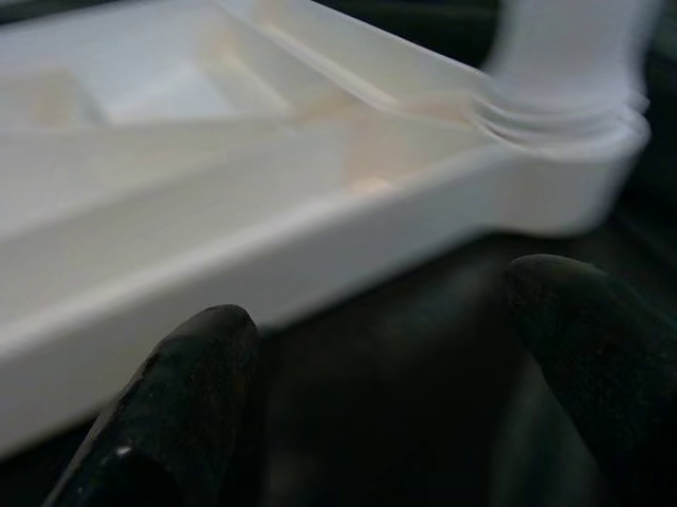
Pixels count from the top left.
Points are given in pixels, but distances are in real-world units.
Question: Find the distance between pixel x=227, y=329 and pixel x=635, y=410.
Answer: About 0.070 m.

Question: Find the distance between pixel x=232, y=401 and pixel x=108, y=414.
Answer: About 0.022 m.

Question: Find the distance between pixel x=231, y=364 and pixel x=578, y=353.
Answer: About 0.063 m.

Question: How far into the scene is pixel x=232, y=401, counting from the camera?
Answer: About 0.082 m.

